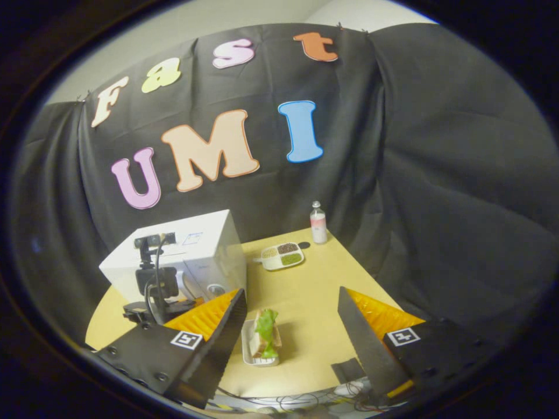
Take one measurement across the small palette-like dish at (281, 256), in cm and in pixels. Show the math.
True size ≈ 18.2 cm
Edge pixels: (256, 262), (302, 251)
Size in pixels = √((302 − 256)² + (262 − 251)²) = 47 px
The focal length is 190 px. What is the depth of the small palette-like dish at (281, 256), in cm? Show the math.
Distance from the camera = focal length × true size / size in pixels = 190 × 18.2 / 47 = 73.6 cm
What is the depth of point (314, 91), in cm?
63.2
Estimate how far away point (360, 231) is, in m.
0.984
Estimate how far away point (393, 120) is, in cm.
64.9
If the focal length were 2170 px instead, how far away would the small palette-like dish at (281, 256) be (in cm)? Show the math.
Distance from the camera = focal length × true size / size in pixels = 2170 × 18.2 / 47 = 840.3 cm
